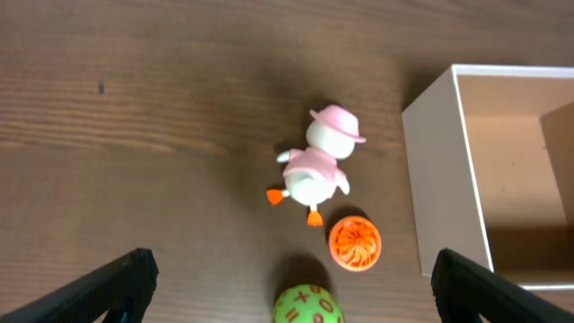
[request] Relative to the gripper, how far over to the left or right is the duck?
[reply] right: 2.4 cm
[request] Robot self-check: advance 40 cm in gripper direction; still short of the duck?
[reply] nope
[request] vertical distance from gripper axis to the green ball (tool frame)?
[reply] down: 13.7 cm
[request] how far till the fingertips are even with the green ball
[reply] ~9.1 cm
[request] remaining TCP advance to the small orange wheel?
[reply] ~14.7 cm
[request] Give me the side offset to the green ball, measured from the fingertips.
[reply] right: 1.5 cm
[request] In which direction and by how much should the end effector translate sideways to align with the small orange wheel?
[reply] right: 6.5 cm
